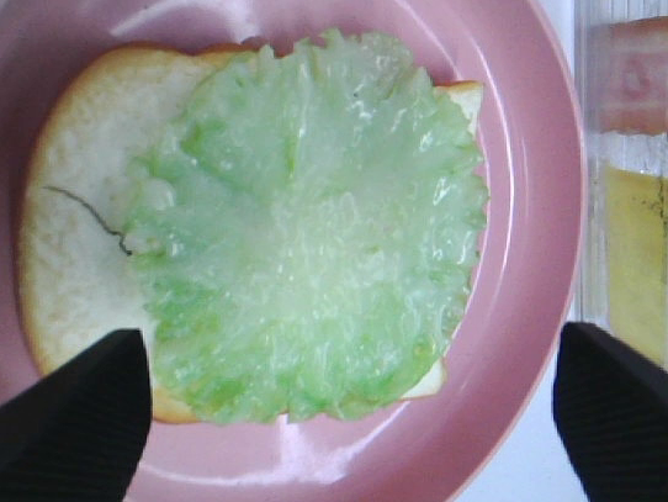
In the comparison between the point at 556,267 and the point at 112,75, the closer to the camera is the point at 112,75.
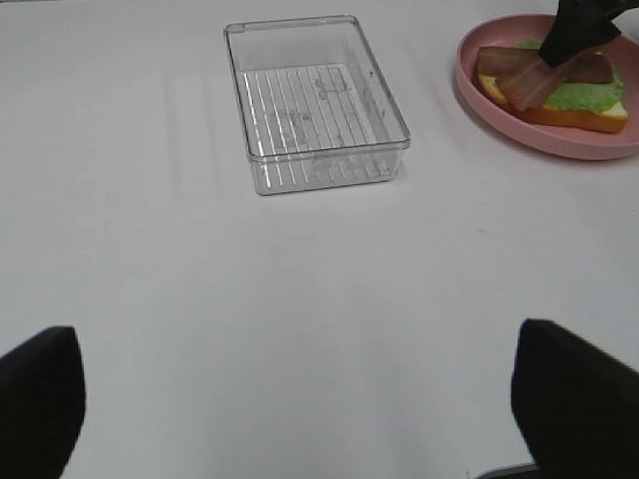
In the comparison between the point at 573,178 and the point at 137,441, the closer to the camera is the point at 137,441.
